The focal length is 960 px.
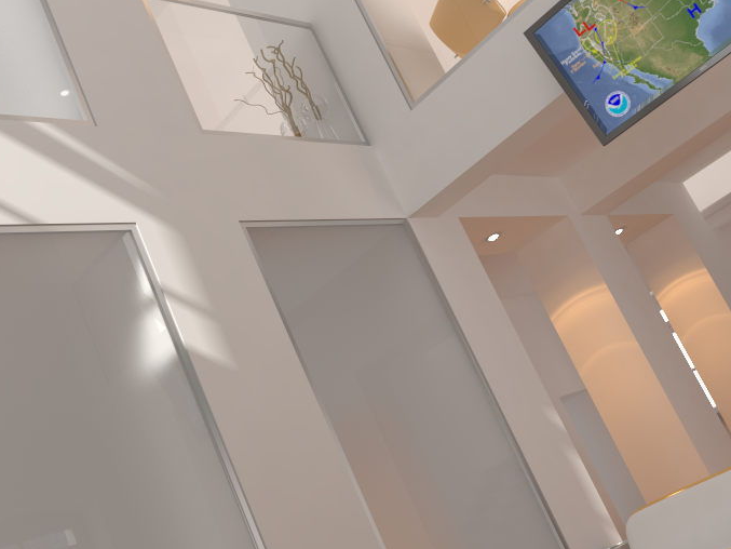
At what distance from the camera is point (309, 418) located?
505 cm

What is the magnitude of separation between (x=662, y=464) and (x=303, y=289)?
12.9ft

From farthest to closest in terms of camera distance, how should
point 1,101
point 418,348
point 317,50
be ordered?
point 317,50 > point 418,348 > point 1,101

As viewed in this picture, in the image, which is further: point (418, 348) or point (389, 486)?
point (418, 348)

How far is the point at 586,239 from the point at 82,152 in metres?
4.80

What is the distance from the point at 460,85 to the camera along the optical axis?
6304 mm

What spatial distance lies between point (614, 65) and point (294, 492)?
2.95 metres

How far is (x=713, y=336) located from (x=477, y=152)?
4786 millimetres

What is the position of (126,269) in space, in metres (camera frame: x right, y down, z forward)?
(-1.19, -0.02, 4.78)

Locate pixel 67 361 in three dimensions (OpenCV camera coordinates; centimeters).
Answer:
(-133, 39, 428)

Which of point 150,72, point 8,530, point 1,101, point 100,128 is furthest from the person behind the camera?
point 150,72

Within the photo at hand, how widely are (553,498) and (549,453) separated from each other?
1.10ft

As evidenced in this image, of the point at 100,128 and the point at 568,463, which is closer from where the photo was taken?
the point at 100,128

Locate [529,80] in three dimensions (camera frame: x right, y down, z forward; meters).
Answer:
(1.02, -1.20, 5.96)

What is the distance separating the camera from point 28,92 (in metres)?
4.96

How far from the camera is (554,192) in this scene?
27.5ft

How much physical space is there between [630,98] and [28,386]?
11.7 feet

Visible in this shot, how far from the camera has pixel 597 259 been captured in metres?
8.28

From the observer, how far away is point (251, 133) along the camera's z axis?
600 centimetres

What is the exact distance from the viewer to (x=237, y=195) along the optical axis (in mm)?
5595

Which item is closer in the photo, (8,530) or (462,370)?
(8,530)

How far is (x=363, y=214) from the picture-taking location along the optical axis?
6328 millimetres

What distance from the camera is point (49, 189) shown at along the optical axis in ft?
15.4
